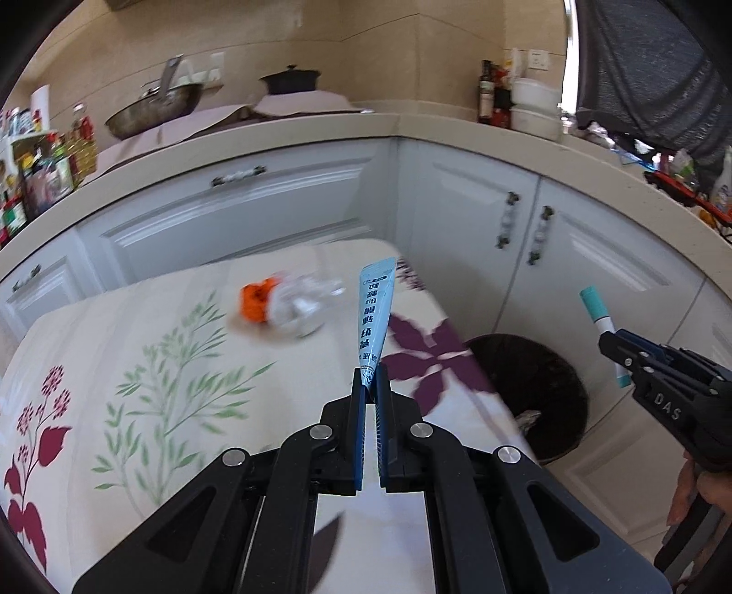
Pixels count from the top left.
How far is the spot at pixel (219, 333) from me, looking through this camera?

25.1 centimetres

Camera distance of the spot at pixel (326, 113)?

52.3 centimetres

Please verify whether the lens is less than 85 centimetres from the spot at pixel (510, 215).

yes

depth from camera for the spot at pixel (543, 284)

46.3 centimetres

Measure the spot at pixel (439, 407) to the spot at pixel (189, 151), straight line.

57.1 centimetres

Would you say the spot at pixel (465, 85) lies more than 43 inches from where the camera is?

no

